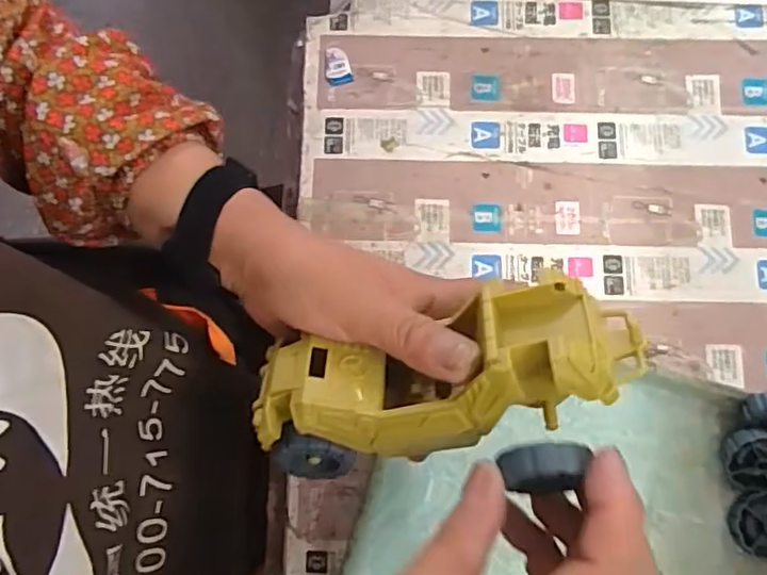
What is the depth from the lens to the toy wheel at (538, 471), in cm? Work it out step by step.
Edges: (495, 462), (592, 456)
Actual size across the line of sight: about 4.0 cm
Size in pixels = sqrt((592 - 495)^2 + (462 - 456)^2) = 97 px
Focal length: about 630 px
Distance from the camera = focal length * actual size / size in pixels = 630 * 4.0 / 97 = 26.0 cm
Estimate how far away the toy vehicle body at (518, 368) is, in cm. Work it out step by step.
Edges: (253, 415), (642, 333)
Actual size across the line of sight: about 17.5 cm
Size in pixels = sqrt((642 - 253)^2 + (415 - 333)^2) = 398 px
Distance from the camera = focal length * actual size / size in pixels = 630 * 17.5 / 398 = 27.7 cm
